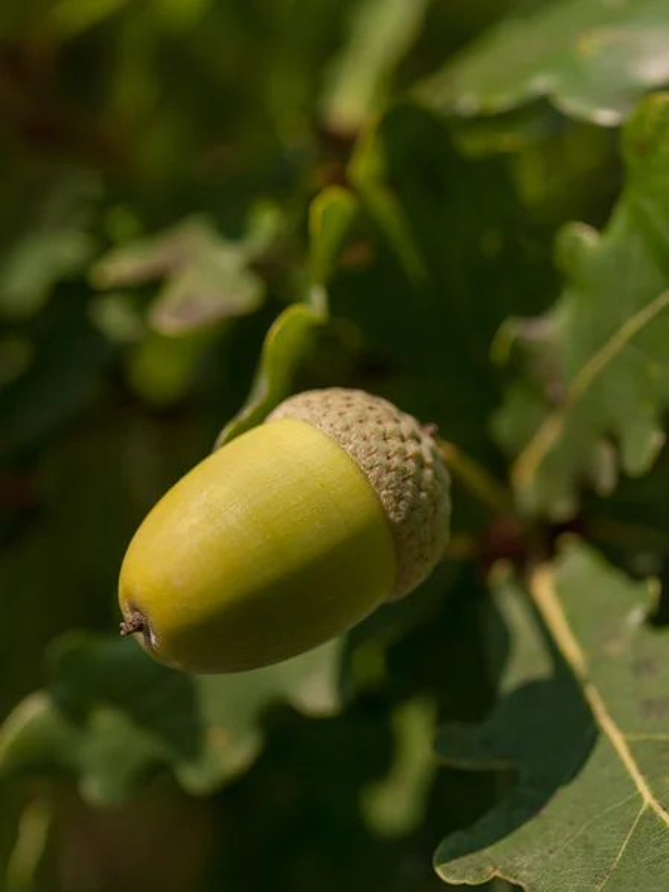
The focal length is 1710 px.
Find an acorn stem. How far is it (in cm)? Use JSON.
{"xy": [476, 479], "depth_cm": 15.8}
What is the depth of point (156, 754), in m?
0.162
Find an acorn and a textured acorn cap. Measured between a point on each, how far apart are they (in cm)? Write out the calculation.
Acorn: at (289, 534), depth ≈ 12.8 cm
Textured acorn cap: at (388, 470), depth ≈ 13.3 cm
Gap across the image ≈ 0.9 cm
Depth gap = 13.3 - 12.8 = 0.5 cm
Total distance = √(gap across the image² + depth gap²) = √(0.9² + 0.5²) = 1.0 cm
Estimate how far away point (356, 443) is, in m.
0.133
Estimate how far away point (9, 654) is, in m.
0.205
